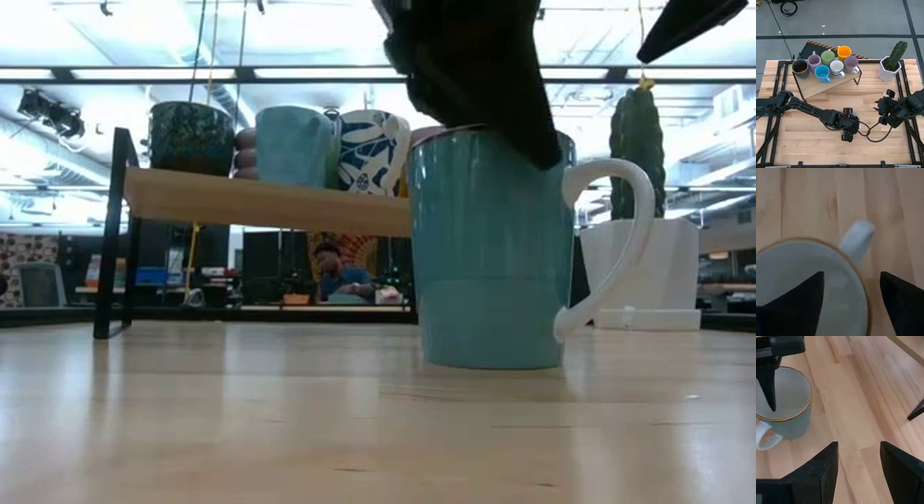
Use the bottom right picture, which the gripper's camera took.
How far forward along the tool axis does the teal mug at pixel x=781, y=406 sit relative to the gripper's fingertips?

11.6 centimetres

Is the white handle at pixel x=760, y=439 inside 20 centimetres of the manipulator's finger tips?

Yes

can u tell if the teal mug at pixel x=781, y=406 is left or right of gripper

Left

